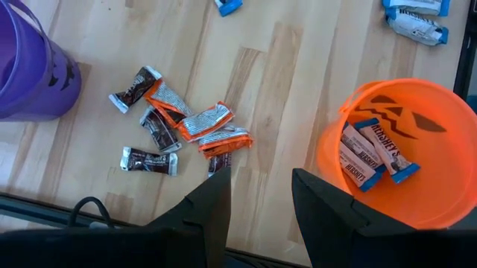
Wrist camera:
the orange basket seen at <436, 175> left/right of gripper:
Right
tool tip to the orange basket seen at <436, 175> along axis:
14.5 centimetres
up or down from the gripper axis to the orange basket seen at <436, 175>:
Down
